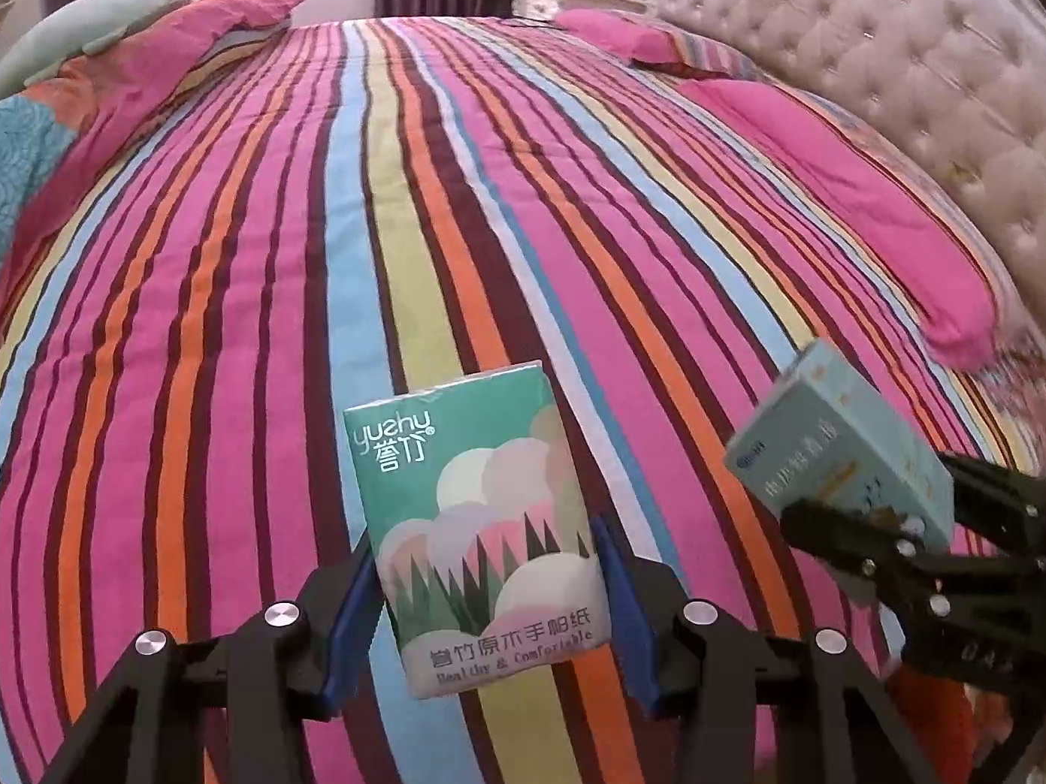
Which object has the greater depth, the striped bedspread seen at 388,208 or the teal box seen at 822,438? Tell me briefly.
The striped bedspread, I'd say.

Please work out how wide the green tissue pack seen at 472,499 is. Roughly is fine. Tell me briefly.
I'd say 5 centimeters.

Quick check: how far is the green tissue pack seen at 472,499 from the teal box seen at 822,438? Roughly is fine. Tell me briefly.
Approximately 11 centimeters.

